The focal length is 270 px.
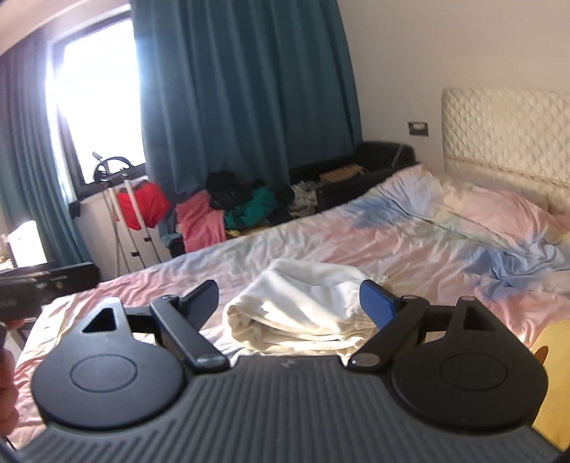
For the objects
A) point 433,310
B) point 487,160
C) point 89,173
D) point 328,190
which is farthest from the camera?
point 89,173

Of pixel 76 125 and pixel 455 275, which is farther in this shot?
pixel 76 125

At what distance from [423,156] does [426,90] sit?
1.413 feet

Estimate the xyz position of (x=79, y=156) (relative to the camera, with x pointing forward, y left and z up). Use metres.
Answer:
(1.575, 1.675, 0.522)

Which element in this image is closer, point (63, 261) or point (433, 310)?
point (433, 310)

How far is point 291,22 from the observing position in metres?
1.654

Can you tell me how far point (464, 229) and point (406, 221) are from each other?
0.720 feet

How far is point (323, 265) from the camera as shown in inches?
25.76

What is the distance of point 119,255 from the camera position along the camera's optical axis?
4.470 ft

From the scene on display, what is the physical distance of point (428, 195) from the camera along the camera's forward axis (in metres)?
0.866

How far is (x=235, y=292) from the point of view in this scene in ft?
2.262

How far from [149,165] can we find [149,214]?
385mm

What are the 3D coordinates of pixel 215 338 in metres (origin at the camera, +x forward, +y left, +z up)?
(0.526, 0.162, -0.255)

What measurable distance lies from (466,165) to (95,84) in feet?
8.231

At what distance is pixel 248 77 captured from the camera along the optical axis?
1.713 m

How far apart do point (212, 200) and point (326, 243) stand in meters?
1.068

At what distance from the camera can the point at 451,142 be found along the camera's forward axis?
1123 millimetres

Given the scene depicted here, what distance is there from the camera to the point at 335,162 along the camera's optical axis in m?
2.120

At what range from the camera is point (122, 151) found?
1670 mm

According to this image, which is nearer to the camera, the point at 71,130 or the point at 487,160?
the point at 487,160

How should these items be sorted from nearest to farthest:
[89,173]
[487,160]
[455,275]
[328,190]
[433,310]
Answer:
[433,310] < [455,275] < [487,160] < [328,190] < [89,173]

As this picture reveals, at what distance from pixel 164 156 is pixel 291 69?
114.3 centimetres

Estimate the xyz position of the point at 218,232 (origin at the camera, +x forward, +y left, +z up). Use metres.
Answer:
(1.465, 0.400, -0.062)
